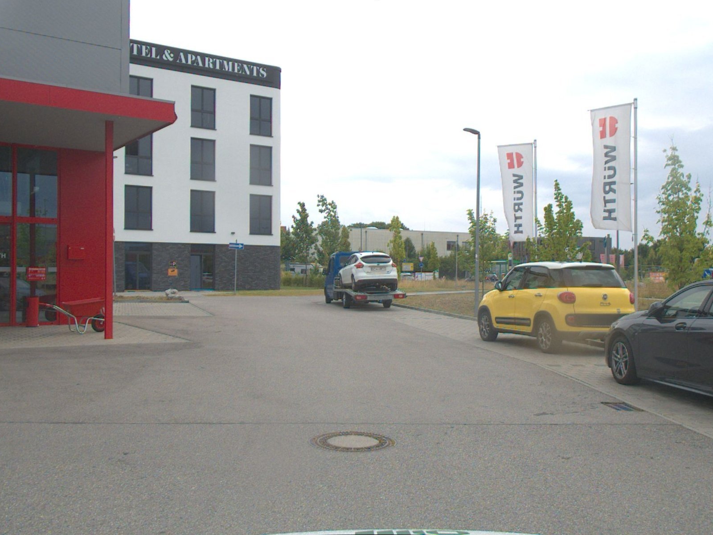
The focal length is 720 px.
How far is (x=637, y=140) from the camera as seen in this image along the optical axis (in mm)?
22502

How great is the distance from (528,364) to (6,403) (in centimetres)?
734

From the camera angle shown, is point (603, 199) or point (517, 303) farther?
point (603, 199)

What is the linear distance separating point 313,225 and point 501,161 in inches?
1219

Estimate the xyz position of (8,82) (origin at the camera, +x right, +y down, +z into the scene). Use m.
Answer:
(-5.89, -2.98, 12.32)

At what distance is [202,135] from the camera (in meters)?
46.3

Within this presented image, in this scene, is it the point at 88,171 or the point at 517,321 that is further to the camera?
the point at 88,171

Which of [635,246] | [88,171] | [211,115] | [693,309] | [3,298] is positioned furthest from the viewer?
[211,115]

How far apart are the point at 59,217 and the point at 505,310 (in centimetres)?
1057

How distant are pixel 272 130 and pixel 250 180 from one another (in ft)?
12.4

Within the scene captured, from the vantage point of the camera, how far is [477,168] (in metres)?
24.1

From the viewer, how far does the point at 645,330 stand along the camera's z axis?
30.3 ft

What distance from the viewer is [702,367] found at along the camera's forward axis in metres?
7.97

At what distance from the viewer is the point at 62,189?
17.2 m

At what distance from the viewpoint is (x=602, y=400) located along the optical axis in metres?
8.36

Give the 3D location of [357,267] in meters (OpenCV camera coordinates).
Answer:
(0.04, 0.00, 28.02)

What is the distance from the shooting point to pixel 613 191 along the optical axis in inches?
918

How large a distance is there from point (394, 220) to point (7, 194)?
48532mm

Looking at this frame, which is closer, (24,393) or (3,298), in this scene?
(24,393)

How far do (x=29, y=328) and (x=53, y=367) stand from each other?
271 inches

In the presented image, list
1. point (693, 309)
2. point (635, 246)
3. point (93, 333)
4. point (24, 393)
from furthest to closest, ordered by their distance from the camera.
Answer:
point (635, 246) → point (93, 333) → point (693, 309) → point (24, 393)

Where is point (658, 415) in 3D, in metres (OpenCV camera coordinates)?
(3.14, 1.47, 7.41)

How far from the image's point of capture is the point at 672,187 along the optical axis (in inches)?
765
